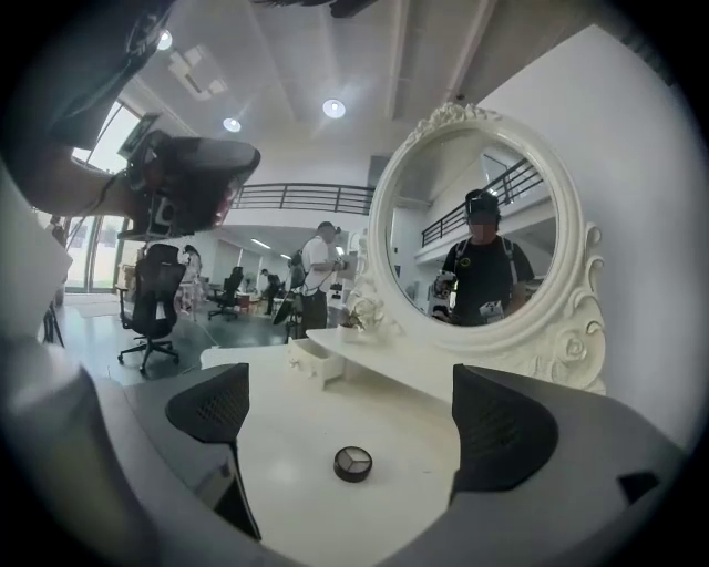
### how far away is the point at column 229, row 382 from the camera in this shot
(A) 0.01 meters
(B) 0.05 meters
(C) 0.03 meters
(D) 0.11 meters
(B) 0.05 meters

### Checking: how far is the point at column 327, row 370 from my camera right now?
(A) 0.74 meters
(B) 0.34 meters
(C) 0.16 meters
(B) 0.34 meters

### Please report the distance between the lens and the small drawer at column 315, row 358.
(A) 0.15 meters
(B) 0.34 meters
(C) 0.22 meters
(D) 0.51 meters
(B) 0.34 meters

